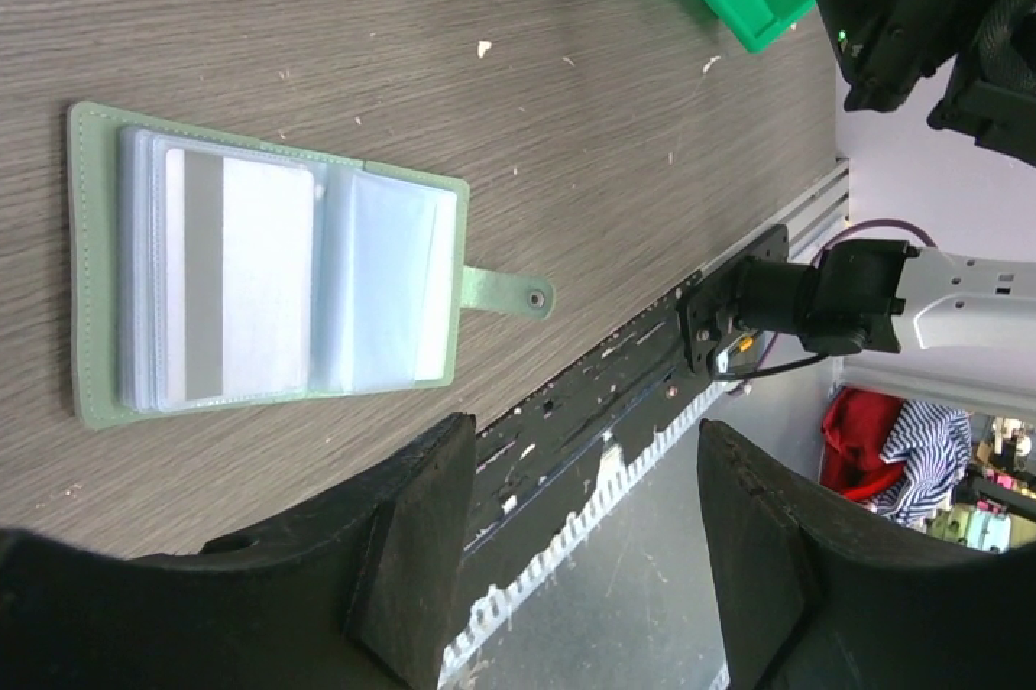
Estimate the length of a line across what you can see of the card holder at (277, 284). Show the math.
Actual size ≈ 15.5 cm
Edge pixels: (72, 265), (463, 255)
Apparent size = √((463 − 72)² + (265 − 255)²) = 391 px
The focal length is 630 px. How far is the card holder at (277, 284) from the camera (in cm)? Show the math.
Distance from the camera = focal length × actual size / apparent size = 630 × 15.5 / 391 = 25.0 cm
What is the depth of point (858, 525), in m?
0.08
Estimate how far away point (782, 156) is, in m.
0.61
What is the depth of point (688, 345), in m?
0.51
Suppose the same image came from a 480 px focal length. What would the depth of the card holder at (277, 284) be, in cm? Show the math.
Distance from the camera = focal length × actual size / apparent size = 480 × 15.5 / 391 = 19.0 cm
